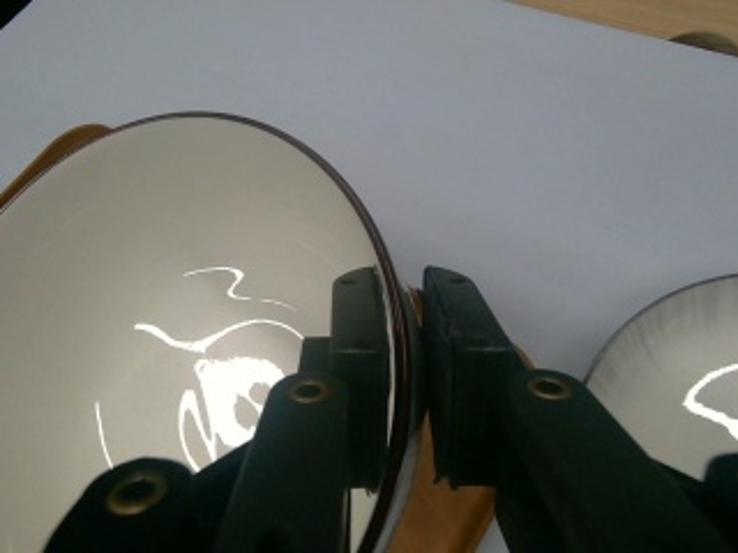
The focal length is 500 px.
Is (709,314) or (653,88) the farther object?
(653,88)

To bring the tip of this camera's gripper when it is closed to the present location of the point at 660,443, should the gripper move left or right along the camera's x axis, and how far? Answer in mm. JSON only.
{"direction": "right", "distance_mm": 119}

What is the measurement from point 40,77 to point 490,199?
1.301 feet

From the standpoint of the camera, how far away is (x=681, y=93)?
0.973ft

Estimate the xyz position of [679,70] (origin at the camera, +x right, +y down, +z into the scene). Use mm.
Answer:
(186, -124, 303)

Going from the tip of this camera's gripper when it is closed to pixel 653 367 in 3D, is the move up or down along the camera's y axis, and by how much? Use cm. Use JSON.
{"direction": "down", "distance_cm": 3.3}

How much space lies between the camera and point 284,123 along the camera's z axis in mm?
346

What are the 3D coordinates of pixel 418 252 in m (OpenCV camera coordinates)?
(0.028, -0.014, 0.285)

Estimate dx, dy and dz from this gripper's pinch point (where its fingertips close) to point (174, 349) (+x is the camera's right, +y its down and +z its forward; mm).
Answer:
(-60, 14, 24)

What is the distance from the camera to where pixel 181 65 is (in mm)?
393

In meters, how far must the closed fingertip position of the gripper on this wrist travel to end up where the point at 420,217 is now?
0.188

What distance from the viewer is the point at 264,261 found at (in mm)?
123

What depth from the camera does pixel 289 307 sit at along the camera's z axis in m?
0.129

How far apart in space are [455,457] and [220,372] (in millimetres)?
81

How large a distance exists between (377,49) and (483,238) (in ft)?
0.566

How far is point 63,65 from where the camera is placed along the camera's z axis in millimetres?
422

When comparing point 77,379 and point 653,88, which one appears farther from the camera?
point 653,88

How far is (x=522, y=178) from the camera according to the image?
0.292m

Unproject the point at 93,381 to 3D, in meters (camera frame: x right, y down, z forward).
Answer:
(-0.074, 0.028, 0.132)

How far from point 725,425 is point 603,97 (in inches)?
7.65

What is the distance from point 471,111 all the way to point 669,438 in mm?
213

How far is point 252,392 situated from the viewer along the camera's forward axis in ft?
0.438

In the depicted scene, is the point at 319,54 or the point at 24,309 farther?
the point at 319,54

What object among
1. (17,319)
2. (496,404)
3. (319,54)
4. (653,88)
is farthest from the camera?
(319,54)

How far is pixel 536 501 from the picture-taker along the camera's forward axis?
0.057 metres

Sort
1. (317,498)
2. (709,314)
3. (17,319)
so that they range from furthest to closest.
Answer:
(709,314), (17,319), (317,498)

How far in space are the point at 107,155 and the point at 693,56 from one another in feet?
1.105
